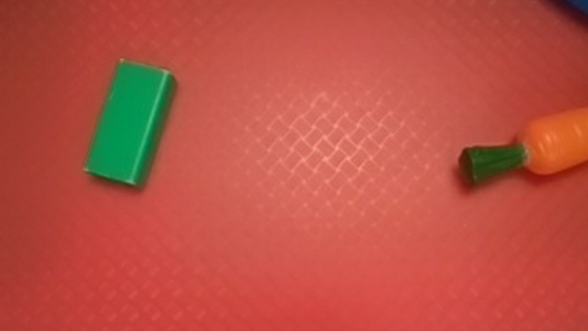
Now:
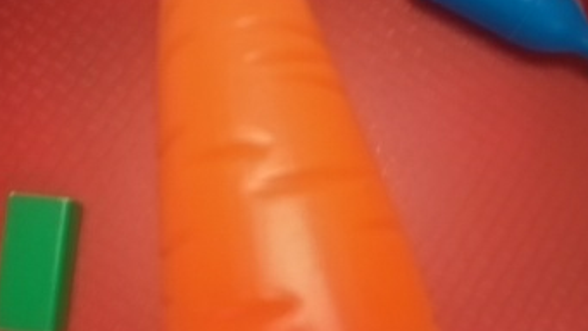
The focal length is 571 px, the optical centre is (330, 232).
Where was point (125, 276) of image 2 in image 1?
[202, 151]
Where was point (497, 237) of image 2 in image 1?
[536, 176]
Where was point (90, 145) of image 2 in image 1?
[192, 35]
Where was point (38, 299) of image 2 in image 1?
[127, 153]
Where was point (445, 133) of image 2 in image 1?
[504, 77]
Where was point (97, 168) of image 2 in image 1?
[195, 55]
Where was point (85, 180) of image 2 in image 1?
[183, 63]
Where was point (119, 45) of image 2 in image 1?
out of view
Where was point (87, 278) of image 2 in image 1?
[169, 147]
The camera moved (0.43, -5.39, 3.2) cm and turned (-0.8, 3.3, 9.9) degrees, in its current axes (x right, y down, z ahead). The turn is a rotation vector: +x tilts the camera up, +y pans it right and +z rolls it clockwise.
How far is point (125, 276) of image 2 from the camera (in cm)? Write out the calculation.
Same point in image 1: (202, 151)
Lens distortion: small
With the camera's turn undone = (202, 151) rotated by (0.8, -3.3, -9.9) degrees = (154, 168)
Shift in y = 168 − 276 = -108 px
Pixels from centre = 168 − 232 = -64 px
Depth = (focal length × move down − pixels from centre × move ahead) ÷ shift = (571 × (-5.39) − (-64) × 3.2) ÷ (-108) = (-3077.69 − (-204.8)) ÷ (-108) = -2872.89 ÷ (-108) = 26.6 cm
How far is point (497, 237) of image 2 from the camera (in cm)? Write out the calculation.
Same point in image 1: (536, 176)
Lens distortion: small
With the camera's turn undone = (536, 176) rotated by (0.8, -3.3, -9.9) degrees = (487, 138)
Shift in y = 138 − 237 = -99 px
Pixels from centre = 138 − 232 = -94 px
Depth = (focal length × move down − pixels from centre × move ahead) ÷ shift = (571 × (-5.39) − (-94) × 3.2) ÷ (-99) = (-3077.69 − (-300.8)) ÷ (-99) = -2776.89 ÷ (-99) = 28.0 cm
